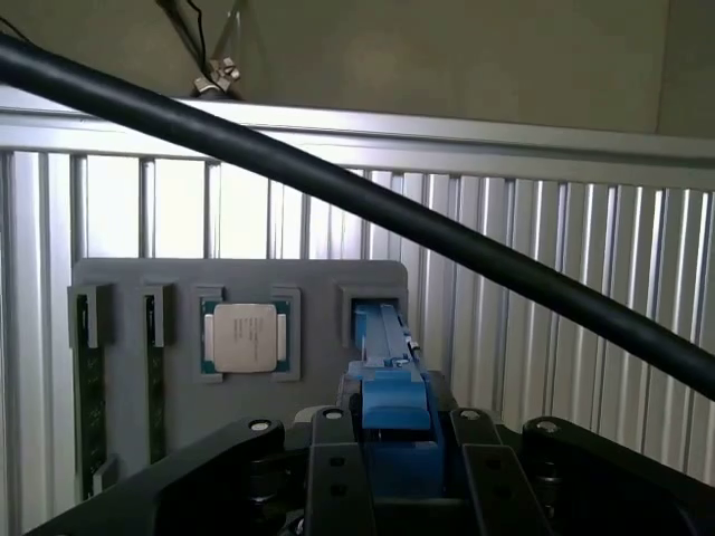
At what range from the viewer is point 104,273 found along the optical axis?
0.263 m

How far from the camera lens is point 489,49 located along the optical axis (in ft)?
3.865

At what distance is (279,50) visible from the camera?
1098mm

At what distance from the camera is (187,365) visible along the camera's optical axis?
10.80 inches

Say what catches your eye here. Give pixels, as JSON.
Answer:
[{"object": "black cable", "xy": [447, 240]}, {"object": "disk", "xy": [385, 374]}]

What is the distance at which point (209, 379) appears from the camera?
0.885 ft

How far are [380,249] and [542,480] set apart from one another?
0.678 ft

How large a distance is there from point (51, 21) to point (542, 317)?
4.203 feet

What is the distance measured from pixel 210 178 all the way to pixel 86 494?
198mm

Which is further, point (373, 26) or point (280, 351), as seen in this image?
point (373, 26)

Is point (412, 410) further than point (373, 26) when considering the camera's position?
No

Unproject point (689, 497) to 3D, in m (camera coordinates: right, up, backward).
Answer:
(0.060, -0.040, -0.078)

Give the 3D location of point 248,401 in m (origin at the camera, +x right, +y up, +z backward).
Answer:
(-0.070, -0.083, -0.282)

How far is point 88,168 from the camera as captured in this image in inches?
10.41

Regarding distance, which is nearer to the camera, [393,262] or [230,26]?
[393,262]

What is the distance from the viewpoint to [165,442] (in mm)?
275

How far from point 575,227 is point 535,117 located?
1.016m

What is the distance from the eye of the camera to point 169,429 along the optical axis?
10.83 inches
